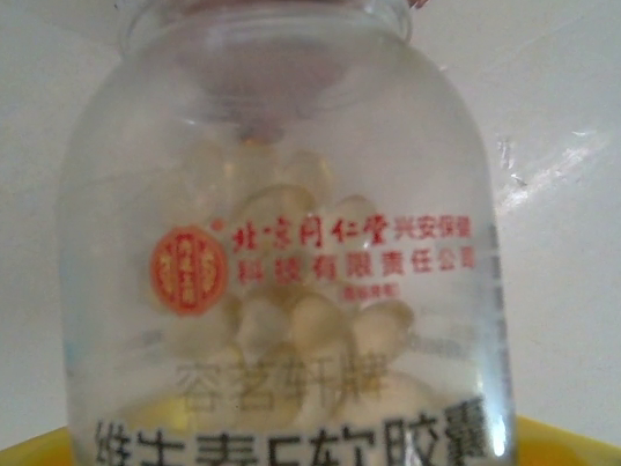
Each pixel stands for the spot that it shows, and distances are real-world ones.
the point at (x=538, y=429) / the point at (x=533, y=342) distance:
2.7 inches
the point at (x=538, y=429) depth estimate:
2.8 inches
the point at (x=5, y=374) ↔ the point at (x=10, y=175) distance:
2.2 inches
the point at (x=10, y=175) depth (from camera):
4.0 inches
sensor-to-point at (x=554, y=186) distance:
4.7 inches
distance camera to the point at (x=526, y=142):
4.5 inches
